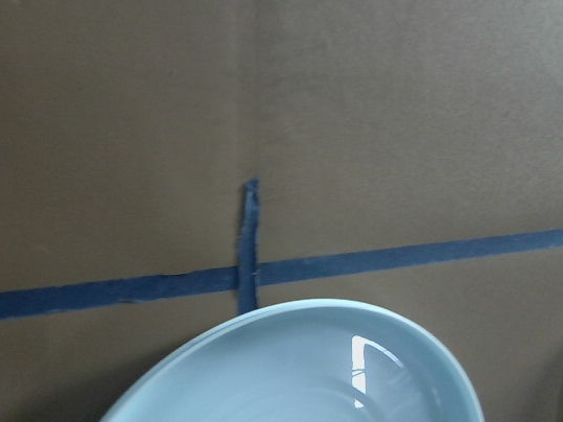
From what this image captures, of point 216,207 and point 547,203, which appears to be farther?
point 547,203

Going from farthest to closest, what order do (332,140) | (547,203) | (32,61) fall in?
(547,203)
(332,140)
(32,61)

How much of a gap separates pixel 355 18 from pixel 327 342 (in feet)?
0.473

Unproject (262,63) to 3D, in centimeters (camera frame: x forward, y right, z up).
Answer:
(20.1, -0.8, 6.0)

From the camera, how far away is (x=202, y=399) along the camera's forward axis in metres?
0.205

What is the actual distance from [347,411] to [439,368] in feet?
0.167

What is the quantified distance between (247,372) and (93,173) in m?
0.103

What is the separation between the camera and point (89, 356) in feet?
0.622

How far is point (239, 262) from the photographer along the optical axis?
0.678 ft

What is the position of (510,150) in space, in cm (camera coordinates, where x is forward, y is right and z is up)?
(25.2, 11.9, 3.1)

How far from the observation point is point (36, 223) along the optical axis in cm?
17.7

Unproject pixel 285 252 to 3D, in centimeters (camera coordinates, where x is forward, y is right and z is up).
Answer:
(21.3, 0.2, -1.8)

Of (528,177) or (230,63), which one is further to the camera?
(528,177)

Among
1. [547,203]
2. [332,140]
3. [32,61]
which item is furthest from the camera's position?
[547,203]

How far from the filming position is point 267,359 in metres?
0.214

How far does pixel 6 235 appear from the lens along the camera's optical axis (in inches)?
6.85

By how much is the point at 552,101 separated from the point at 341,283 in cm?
15.3

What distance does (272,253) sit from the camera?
21.1 cm

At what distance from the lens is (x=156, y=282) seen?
0.195 m

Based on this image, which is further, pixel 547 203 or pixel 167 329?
pixel 547 203

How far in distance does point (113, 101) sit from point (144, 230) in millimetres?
49

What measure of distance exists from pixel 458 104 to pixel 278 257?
116 millimetres

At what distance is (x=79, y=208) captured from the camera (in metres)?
0.182
